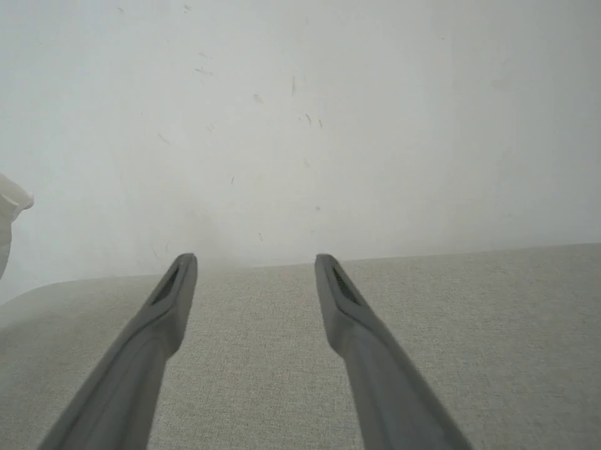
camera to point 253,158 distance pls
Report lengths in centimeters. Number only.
56.9

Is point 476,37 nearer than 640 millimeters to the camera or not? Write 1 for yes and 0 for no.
1

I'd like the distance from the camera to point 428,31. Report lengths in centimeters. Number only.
45.9

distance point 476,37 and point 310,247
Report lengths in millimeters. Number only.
425

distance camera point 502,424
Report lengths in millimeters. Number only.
227

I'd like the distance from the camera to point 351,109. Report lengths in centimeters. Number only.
51.6

